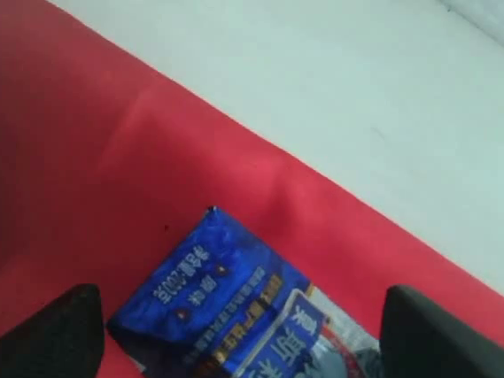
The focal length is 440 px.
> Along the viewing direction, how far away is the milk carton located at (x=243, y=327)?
11.6 centimeters
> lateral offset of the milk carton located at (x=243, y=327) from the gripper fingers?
left by 0.1 centimeters
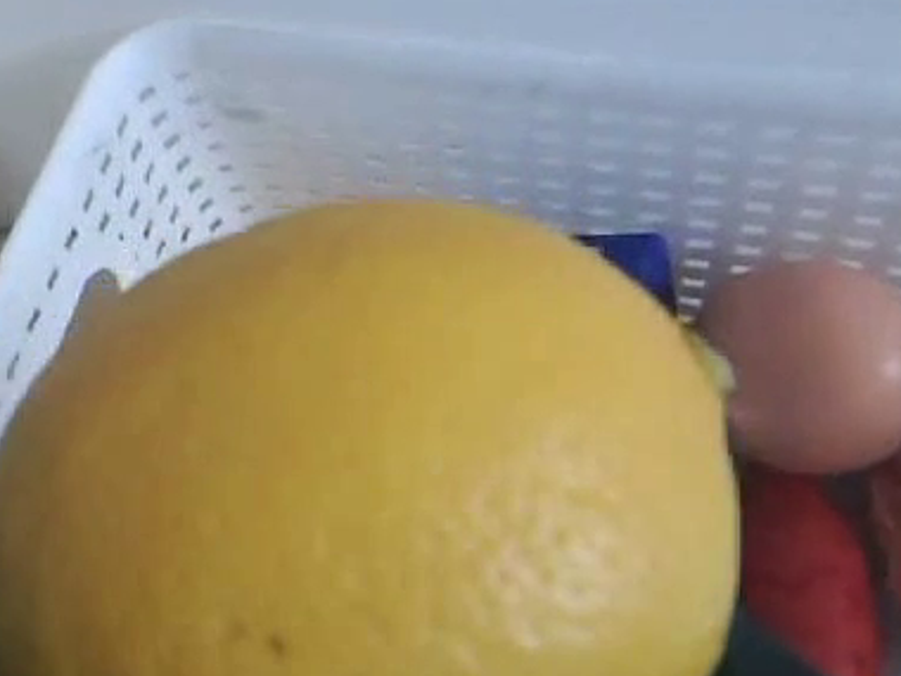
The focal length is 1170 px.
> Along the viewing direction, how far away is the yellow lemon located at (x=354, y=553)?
7.5 centimeters
